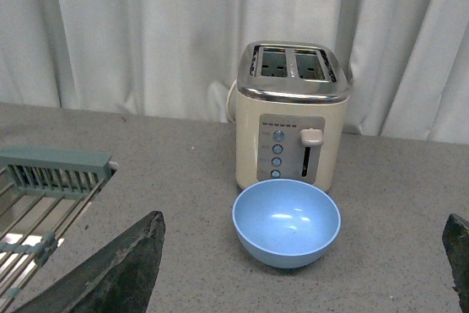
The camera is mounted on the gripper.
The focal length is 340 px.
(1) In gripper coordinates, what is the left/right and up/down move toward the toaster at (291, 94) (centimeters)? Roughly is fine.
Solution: Aligning the claw with the toaster at (291, 94) in the gripper's frame takes 2 cm to the right and 7 cm down.
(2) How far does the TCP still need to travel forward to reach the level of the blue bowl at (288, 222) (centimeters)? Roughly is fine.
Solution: 29 cm in the pointing direction.
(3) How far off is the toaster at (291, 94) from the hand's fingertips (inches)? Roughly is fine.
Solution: I'd put it at 13 in.
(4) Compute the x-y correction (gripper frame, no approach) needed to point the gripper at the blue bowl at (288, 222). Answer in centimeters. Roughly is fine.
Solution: Shift 2 cm to the right and 25 cm down.
